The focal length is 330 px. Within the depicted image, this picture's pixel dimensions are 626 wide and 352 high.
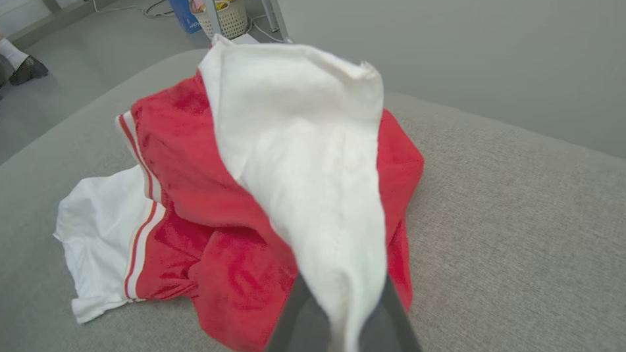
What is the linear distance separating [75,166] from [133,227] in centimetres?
21.8

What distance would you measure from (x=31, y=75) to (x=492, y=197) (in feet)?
8.815

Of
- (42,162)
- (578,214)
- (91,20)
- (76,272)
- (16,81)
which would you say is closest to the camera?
(578,214)

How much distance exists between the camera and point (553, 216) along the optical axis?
21.2 centimetres

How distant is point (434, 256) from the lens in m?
0.209

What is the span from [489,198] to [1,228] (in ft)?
1.688

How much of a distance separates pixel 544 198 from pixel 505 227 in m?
0.042

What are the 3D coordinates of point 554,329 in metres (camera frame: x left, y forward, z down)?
(-0.133, 0.164, 0.085)

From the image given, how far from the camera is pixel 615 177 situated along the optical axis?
0.744 ft

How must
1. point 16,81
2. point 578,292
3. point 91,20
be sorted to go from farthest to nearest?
1. point 91,20
2. point 16,81
3. point 578,292

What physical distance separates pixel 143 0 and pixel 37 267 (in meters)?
2.876

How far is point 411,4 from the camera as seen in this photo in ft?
1.633

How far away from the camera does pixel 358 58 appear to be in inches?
26.17

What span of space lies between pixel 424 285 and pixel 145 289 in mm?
195

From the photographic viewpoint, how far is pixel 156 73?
0.570 meters

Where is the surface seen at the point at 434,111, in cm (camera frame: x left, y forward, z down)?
(-12.4, 32.9, -6.6)

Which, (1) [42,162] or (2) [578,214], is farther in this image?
(1) [42,162]

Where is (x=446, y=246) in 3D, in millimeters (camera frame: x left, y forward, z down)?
(-91, 213, 48)

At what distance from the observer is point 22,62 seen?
2052 millimetres

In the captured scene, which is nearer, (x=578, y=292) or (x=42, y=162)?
(x=578, y=292)

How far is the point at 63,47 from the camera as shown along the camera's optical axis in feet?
7.635

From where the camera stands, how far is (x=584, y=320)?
0.535 feet

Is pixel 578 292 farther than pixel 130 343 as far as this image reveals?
No
